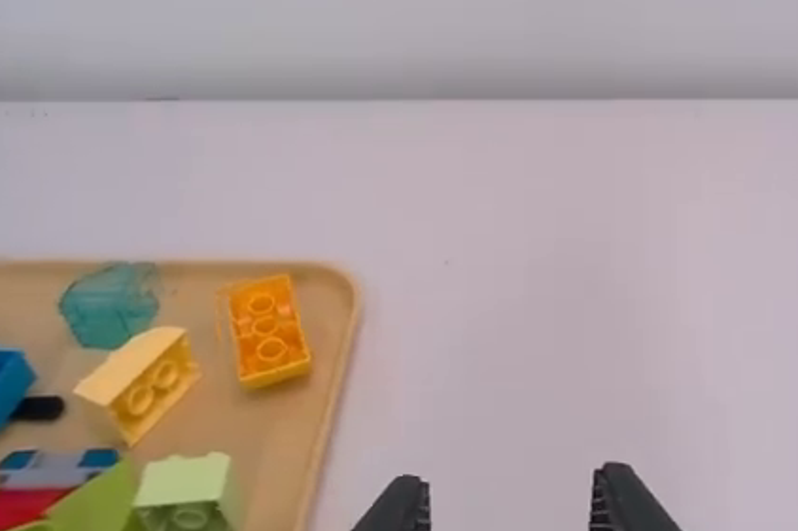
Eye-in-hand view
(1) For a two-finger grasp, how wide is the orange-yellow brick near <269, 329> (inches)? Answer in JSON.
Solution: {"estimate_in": 1.3}
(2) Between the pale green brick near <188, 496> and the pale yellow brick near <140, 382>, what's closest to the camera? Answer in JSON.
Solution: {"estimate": "pale green brick"}
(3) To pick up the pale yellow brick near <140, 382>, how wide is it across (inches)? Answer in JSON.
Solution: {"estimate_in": 1.4}
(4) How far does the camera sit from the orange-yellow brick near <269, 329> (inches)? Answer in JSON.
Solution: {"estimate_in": 13.8}
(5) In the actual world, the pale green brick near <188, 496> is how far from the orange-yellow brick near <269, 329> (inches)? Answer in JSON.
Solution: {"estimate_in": 3.7}
